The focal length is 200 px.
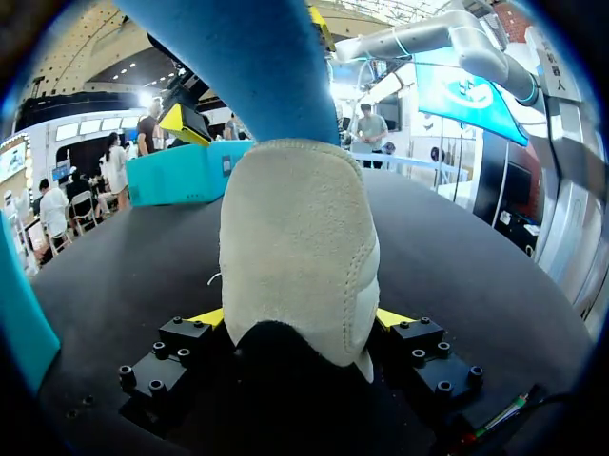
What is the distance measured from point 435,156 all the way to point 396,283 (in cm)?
395.4

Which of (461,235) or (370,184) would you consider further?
(370,184)

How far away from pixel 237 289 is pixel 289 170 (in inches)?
1.82

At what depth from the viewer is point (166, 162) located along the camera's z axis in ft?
1.24

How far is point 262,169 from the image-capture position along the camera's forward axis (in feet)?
0.21

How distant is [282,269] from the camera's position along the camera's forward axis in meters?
0.06

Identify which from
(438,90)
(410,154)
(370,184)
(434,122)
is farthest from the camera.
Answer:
(410,154)

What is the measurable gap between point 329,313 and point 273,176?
49 mm

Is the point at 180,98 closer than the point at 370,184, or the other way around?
the point at 180,98

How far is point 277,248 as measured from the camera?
0.211ft

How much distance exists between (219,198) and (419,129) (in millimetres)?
4825

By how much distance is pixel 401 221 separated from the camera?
0.32 m

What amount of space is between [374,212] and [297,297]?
337 mm

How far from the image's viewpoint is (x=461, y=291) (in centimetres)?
15.5

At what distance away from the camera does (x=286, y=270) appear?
0.06 m

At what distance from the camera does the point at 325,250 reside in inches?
2.47

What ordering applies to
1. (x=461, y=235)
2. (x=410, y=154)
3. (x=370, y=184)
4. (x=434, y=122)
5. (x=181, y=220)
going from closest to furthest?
(x=461, y=235), (x=181, y=220), (x=370, y=184), (x=434, y=122), (x=410, y=154)

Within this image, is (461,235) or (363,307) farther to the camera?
(461,235)

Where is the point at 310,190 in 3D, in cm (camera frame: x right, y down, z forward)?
(0.3, -1.3, 6.3)

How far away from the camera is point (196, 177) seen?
395 mm

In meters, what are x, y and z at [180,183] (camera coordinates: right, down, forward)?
(-0.288, -0.115, 0.402)

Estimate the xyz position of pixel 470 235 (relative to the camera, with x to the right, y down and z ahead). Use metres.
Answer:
(0.308, 0.004, 0.274)

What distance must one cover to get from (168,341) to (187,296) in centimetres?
10.9
